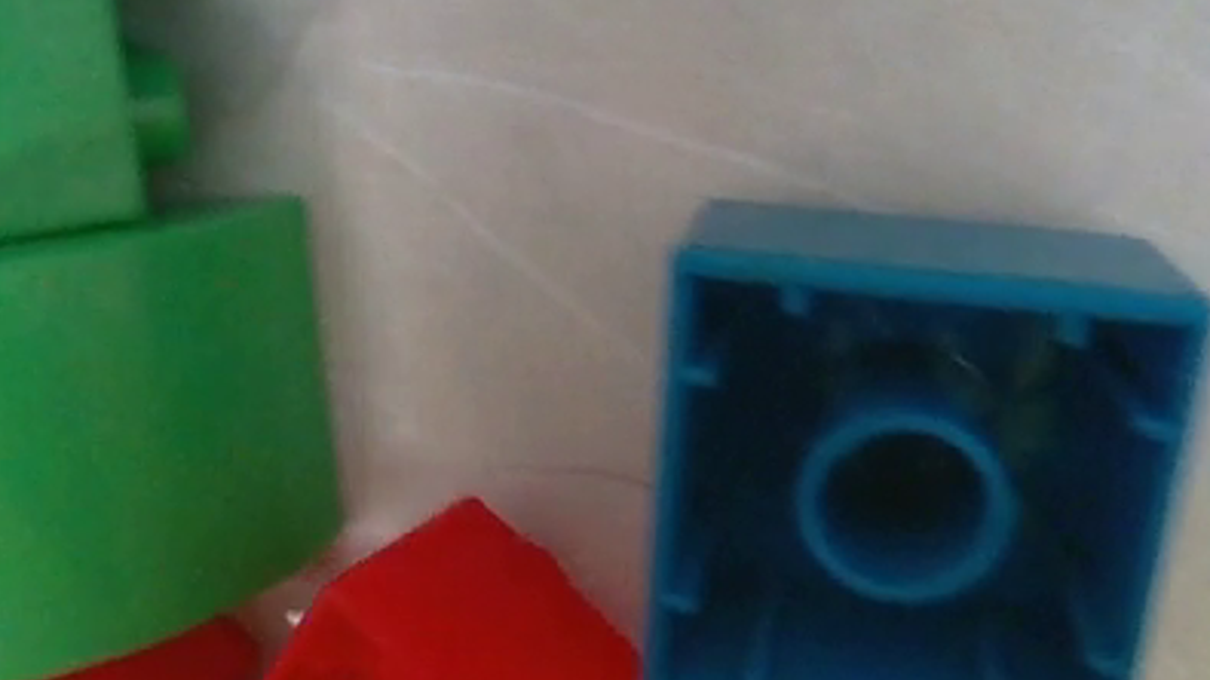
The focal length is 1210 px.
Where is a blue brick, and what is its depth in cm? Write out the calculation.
Location: (929, 415)
Edge pixels: (662, 447), (1169, 508)
Size in the image = √((1169 − 662)² + (508 − 447)²) = 511 px
Real size ≈ 3.1 cm
Depth = focal length × real size / size in the image = 1210 × 3.1 / 511 = 7.3 cm
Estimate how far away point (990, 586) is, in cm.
8.6
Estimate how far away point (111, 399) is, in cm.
8.8
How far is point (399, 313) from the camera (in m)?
0.103
